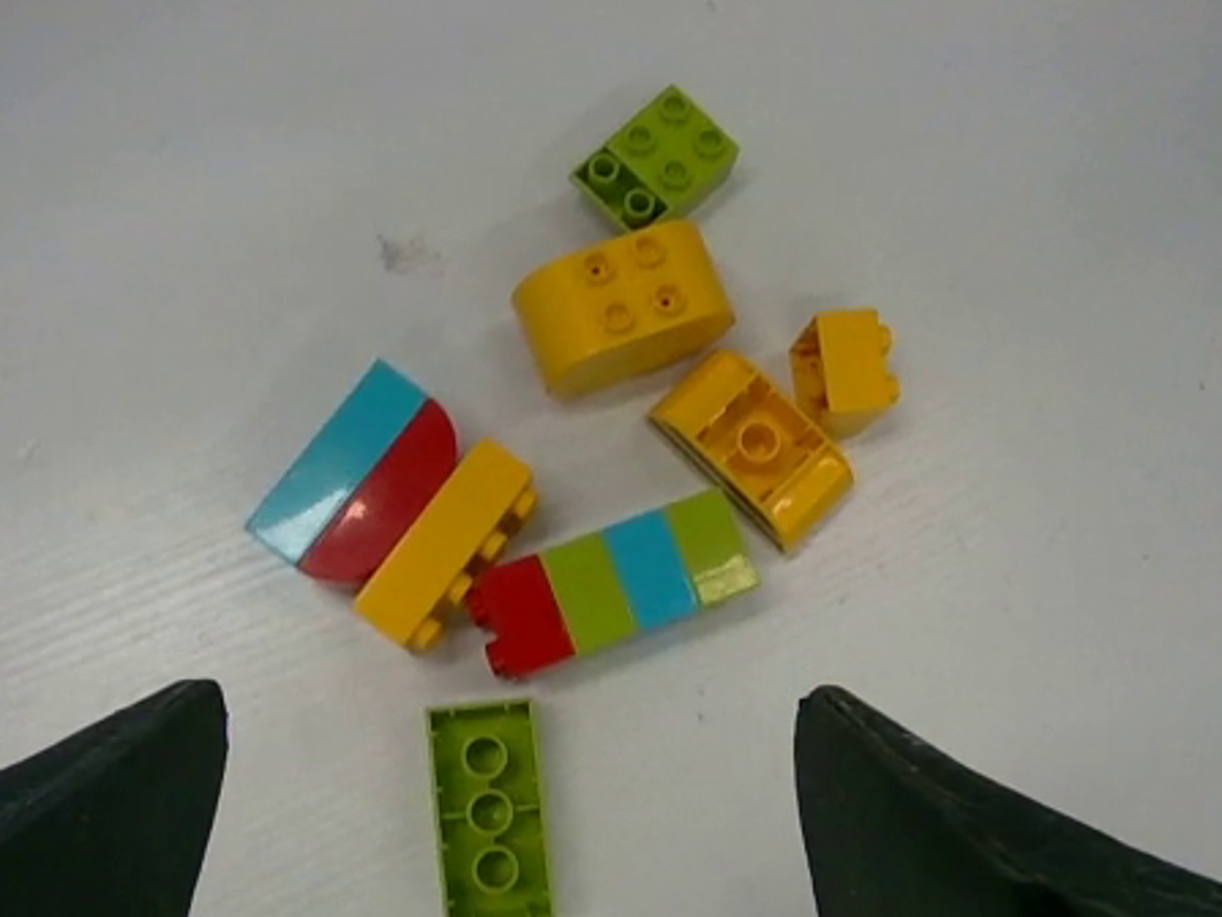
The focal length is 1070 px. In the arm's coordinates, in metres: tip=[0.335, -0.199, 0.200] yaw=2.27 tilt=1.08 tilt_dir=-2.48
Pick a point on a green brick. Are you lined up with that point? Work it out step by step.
Green brick: at (481, 743)
Where the gripper would land if lowered vertically: (486, 752)
Error right in the image ≈ -0.002 m
Error up in the image ≈ 0.003 m
Image right, in the arm's axes = (cos(yaw), sin(yaw)) = (cos(2.27), sin(2.27)) = (-0.644, 0.765)
Image up, in the arm's axes = (-sin(yaw), cos(yaw)) = (-0.765, -0.644)
Move = error right * image right + error up * image up = -0.002 * (-0.644, 0.765) + 0.003 * (-0.765, -0.644) = (-0.001, -0.003) m
Target = tip + move = (0.335, -0.199) + (-0.001, -0.003) = (0.334, -0.202) m
Length of the move = sqrt((-0.001)^2 + (-0.003)^2) = 0.003 m
Lined up (within 0.02 m)? 0.003 < 0.02, so yes
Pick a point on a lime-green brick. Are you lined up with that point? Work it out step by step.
Lime-green brick: at (579, 566)
Where the gripper would land if lowered vertically: (486, 752)
Error right in the image ≈ 0.025 m
Error up in the image ≈ 0.052 m
Image right, in the arm's axes = (cos(yaw), sin(yaw)) = (cos(2.27), sin(2.27)) = (-0.644, 0.765)
Image up, in the arm's axes = (-sin(yaw), cos(yaw)) = (-0.765, -0.644)
Move = error right * image right + error up * image up = 0.025 * (-0.644, 0.765) + 0.052 * (-0.765, -0.644) = (-0.056, -0.014) m
Target = tip + move = (0.335, -0.199) + (-0.056, -0.014) = (0.279, -0.213) m
Length of the move = sqrt((-0.056)^2 + (-0.014)^2) = 0.058 m
Lined up (within 0.02 m)? 0.058 >= 0.02, so no
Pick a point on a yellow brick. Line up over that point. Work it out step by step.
Yellow brick: at (626, 307)
Where the gripper would land if lowered vertically: (486, 752)
Error right in the image ≈ 0.037 m
Error up in the image ≈ 0.125 m
Image right, in the arm's axes = (cos(yaw), sin(yaw)) = (cos(2.27), sin(2.27)) = (-0.644, 0.765)
Image up, in the arm's axes = (-sin(yaw), cos(yaw)) = (-0.765, -0.644)
Move = error right * image right + error up * image up = 0.037 * (-0.644, 0.765) + 0.125 * (-0.765, -0.644) = (-0.119, -0.052) m
Target = tip + move = (0.335, -0.199) + (-0.119, -0.052) = (0.216, -0.251) m
Length of the move = sqrt((-0.119)^2 + (-0.052)^2) = 0.130 m
Lined up before moving (within 0.02 m)? 0.130 >= 0.02, so no
